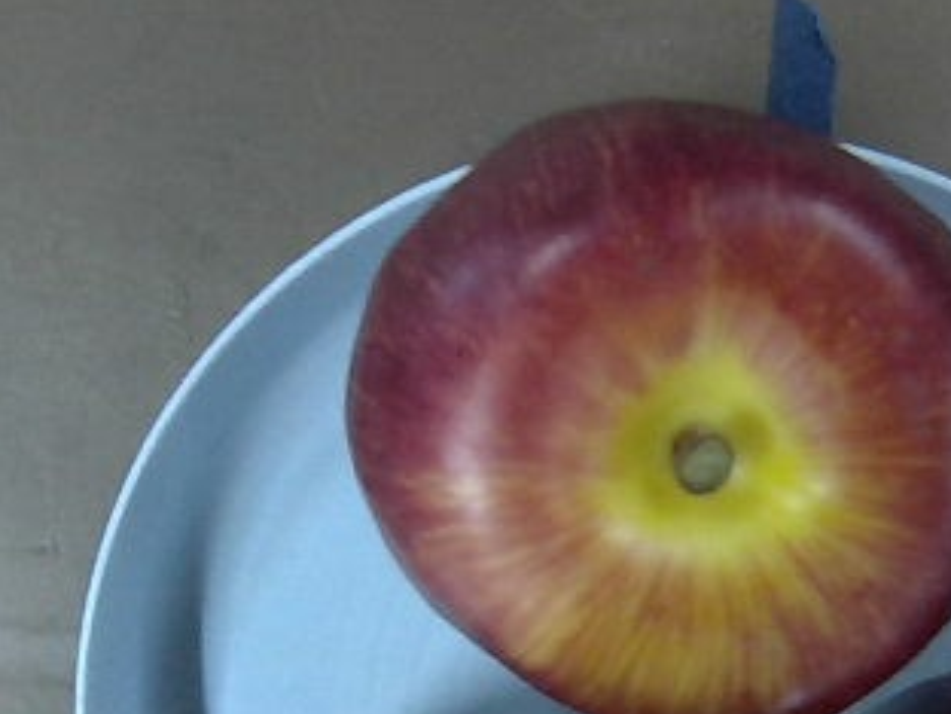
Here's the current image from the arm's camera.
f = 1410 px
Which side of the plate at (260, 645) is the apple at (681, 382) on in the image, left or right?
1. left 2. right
2. right

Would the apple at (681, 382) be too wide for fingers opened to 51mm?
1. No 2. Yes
2. Yes

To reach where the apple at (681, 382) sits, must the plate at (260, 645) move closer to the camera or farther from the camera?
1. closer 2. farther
1. closer

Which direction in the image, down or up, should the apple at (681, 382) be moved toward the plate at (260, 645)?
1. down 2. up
1. down

